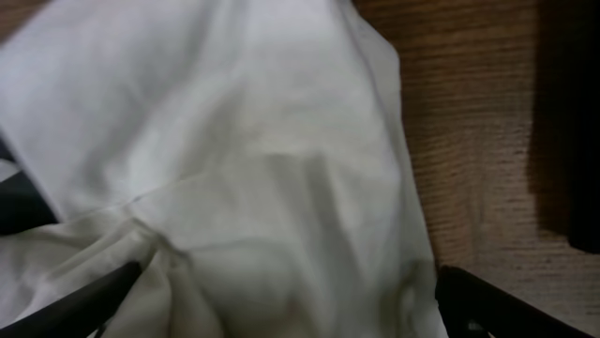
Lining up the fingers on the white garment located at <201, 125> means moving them 2.9 cm to the left and 4.4 cm up.
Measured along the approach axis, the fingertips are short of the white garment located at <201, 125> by 1.8 cm.
